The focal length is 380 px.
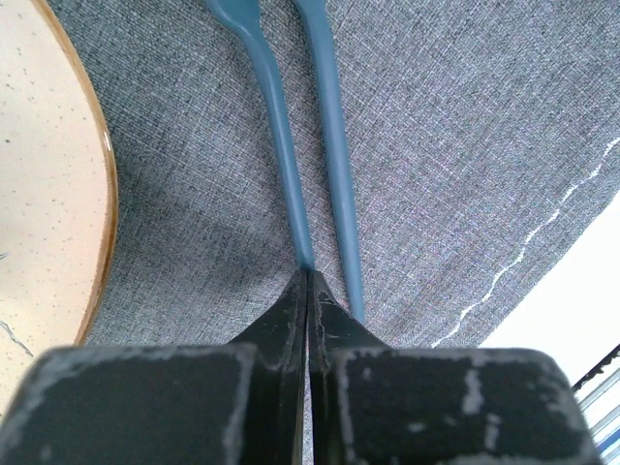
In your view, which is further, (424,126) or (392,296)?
(392,296)

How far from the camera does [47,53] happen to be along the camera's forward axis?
91mm

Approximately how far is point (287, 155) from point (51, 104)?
0.224 feet

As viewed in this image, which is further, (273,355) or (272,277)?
(272,277)

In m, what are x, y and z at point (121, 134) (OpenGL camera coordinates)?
(-0.062, 0.032, -0.122)

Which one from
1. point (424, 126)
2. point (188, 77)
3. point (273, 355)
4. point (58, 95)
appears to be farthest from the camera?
point (424, 126)

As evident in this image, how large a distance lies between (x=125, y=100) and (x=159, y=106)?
10mm

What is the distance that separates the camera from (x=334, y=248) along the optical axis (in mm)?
155

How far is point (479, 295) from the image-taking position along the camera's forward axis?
17.8 cm

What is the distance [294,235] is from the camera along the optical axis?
14.3 centimetres

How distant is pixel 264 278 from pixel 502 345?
5.21 inches

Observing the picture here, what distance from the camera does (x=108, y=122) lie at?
0.119m

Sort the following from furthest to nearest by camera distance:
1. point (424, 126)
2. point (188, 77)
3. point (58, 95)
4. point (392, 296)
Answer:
point (392, 296) → point (424, 126) → point (188, 77) → point (58, 95)

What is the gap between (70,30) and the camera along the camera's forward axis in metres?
0.108

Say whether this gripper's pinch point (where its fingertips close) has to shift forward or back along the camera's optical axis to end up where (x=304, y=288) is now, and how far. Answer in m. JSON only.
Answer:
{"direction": "back", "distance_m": 0.022}

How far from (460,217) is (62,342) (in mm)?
156

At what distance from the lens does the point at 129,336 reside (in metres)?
0.154

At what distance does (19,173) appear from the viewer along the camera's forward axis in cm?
11.0

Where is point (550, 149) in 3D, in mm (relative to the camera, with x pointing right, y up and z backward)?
(98, 34, -154)

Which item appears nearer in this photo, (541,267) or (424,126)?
(424,126)

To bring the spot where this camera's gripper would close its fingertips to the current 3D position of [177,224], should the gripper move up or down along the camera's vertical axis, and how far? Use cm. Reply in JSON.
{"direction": "up", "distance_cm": 2.2}

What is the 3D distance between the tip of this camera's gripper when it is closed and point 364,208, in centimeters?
3.6

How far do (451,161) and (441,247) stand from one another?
0.038 m

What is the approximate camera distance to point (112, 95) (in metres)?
0.117

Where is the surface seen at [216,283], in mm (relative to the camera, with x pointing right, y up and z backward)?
(-38, -20, -151)

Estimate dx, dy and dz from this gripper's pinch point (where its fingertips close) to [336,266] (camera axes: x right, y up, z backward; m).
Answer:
(0.012, 0.004, -0.009)

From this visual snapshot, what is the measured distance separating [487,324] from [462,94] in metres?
0.113
